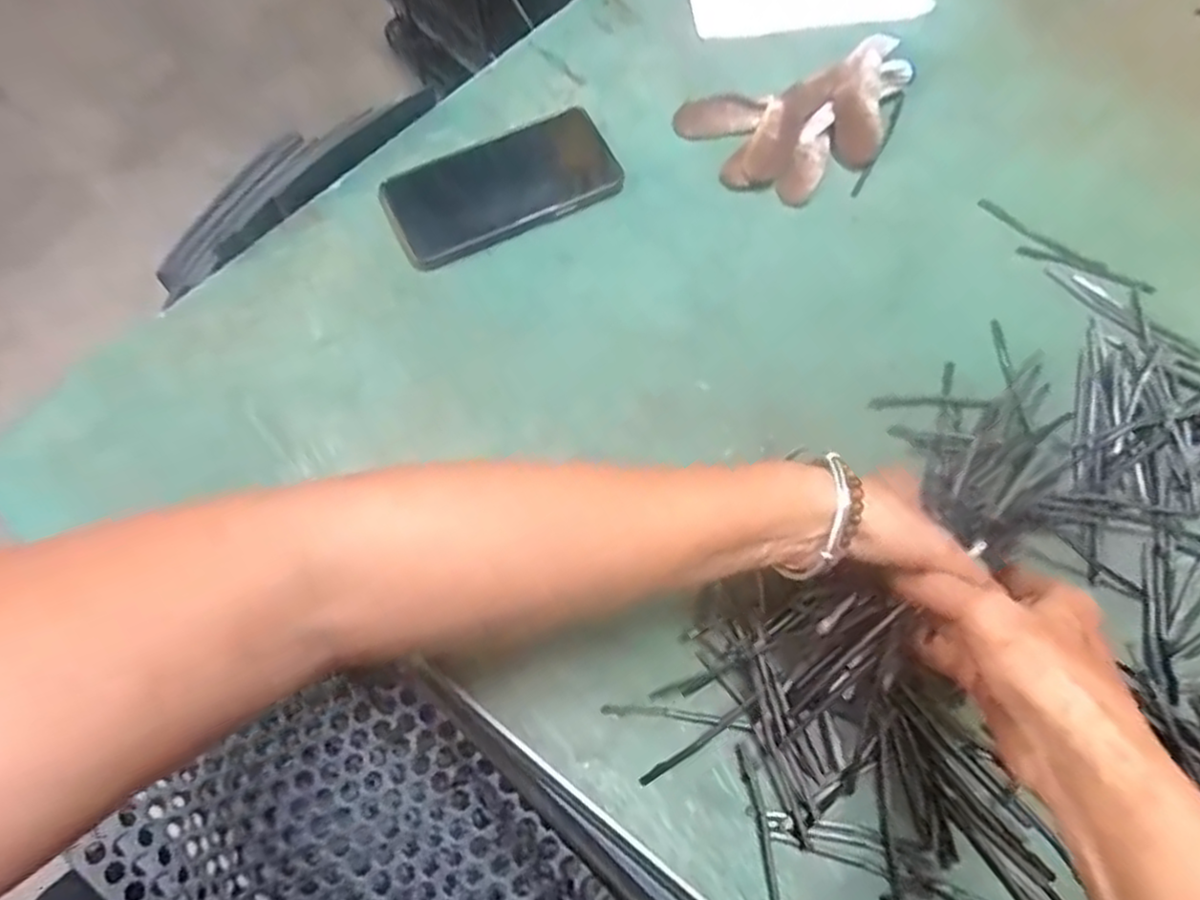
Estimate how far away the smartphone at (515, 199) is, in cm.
49.8
